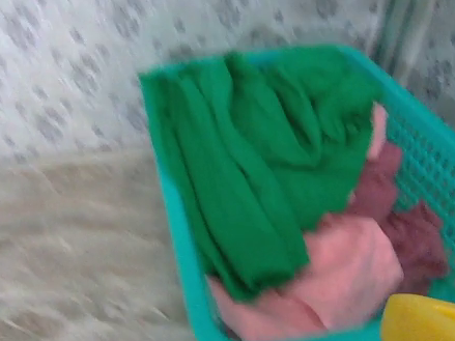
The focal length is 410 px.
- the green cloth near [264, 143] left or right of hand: Right.
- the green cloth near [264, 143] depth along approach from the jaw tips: 10.7 inches.
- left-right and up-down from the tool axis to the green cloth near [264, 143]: Right 3.0 inches; down 2.7 inches.
